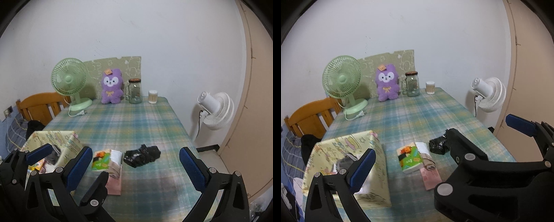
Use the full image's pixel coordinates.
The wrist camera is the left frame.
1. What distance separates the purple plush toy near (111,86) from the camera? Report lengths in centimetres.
58.7 cm.
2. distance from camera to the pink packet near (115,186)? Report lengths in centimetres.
20.9 cm.
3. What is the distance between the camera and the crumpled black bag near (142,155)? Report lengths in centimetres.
26.5 cm.
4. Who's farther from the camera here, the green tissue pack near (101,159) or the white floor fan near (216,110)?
The white floor fan.
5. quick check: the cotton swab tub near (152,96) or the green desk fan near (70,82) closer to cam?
The green desk fan.
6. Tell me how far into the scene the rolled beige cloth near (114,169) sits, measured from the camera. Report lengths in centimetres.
22.5 cm.
